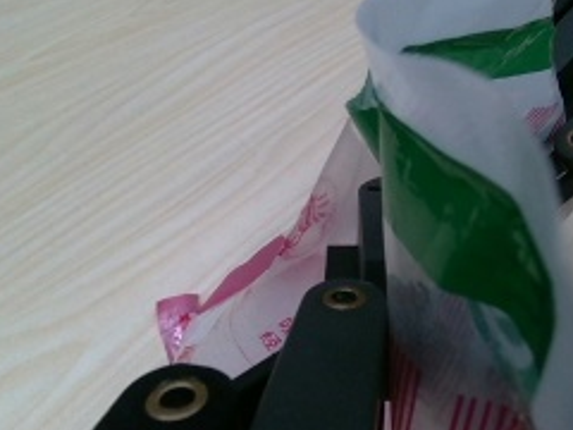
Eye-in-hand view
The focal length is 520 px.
[request] Ranking pixel (146,211) and pixel (218,306) by distance from the camera, which comes out farther?
A. pixel (146,211)
B. pixel (218,306)
[reply] A. pixel (146,211)
[request] pixel (89,419) or pixel (199,137) nearer to camera
A. pixel (199,137)
B. pixel (89,419)
[reply] B. pixel (89,419)
[request] Depth reading at pixel (106,103)?
A. 53 centimeters
B. 85 centimeters
C. 33 centimeters
[reply] C. 33 centimeters
[request] Estimate the camera's range to pixel (239,421).
A. 25 centimeters
B. 3 centimeters
C. 6 centimeters
D. 13 centimeters
[reply] C. 6 centimeters
[request] Estimate, in the real 3D scene, the distance from pixel (27,388) to pixel (89,419).
A. 6 centimeters
B. 4 centimeters
C. 3 centimeters
D. 9 centimeters
[reply] C. 3 centimeters
